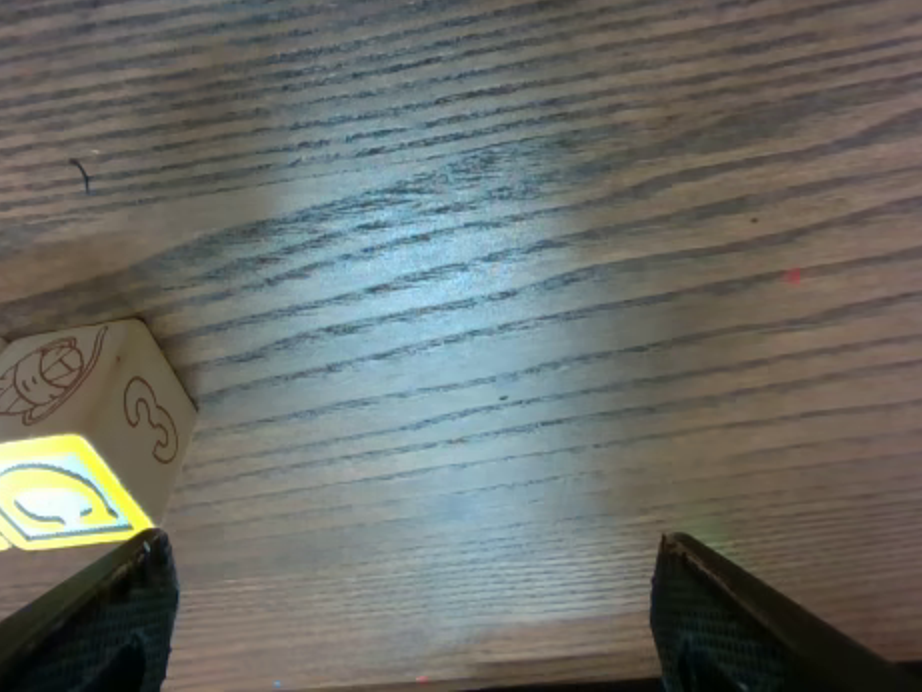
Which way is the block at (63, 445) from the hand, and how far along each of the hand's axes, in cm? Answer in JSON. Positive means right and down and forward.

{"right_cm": -6, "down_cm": -1, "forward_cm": 2}

